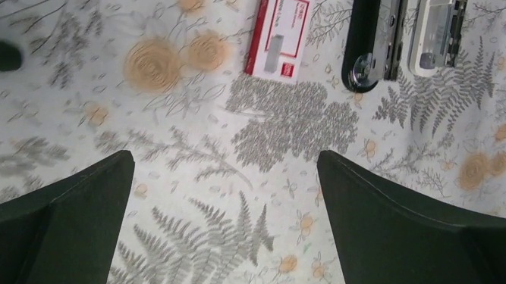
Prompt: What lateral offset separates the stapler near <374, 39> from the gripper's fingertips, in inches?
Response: Approximately 4.7 in right.

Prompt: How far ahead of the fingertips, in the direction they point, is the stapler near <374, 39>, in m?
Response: That'd be 0.137 m.

